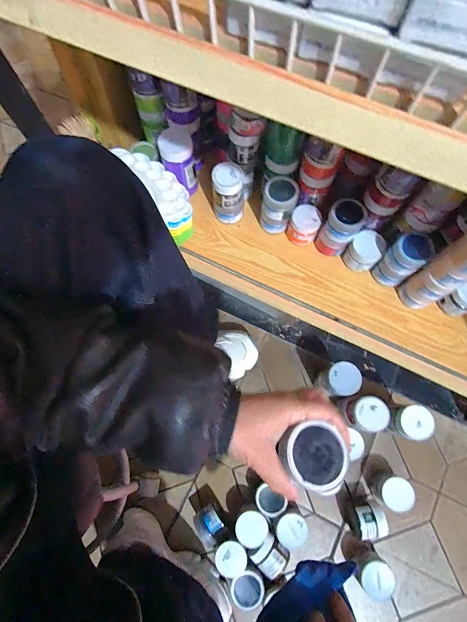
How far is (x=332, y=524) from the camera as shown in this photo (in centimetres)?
56.2

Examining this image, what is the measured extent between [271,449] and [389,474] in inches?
17.48

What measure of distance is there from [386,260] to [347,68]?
37.4 centimetres

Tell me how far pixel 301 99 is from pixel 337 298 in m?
0.408

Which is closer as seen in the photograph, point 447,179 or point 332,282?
point 447,179

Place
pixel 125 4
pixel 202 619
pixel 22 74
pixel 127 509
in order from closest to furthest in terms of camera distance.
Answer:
pixel 125 4 → pixel 202 619 → pixel 127 509 → pixel 22 74

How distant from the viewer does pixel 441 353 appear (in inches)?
21.97

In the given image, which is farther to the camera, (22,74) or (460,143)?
(22,74)

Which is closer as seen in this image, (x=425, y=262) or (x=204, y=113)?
(x=425, y=262)

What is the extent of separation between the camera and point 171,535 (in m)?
0.541

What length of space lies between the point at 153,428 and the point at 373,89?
295mm

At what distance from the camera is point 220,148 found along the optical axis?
64.3 cm

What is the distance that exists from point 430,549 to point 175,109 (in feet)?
3.022

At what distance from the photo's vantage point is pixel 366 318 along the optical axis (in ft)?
1.907

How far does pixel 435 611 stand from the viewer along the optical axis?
1.693 ft

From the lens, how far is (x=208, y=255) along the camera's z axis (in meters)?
0.615

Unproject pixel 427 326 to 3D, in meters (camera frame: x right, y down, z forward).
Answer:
(0.355, 0.032, 0.566)

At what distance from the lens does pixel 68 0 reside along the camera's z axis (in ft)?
0.854

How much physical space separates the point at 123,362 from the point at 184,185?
45.8 centimetres

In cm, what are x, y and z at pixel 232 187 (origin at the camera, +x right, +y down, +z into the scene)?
(-0.3, -21.6, 55.3)

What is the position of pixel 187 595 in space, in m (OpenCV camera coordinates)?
(-0.070, 0.427, 0.419)

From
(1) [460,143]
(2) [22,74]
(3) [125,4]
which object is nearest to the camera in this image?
(1) [460,143]

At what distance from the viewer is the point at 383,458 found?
0.586 metres
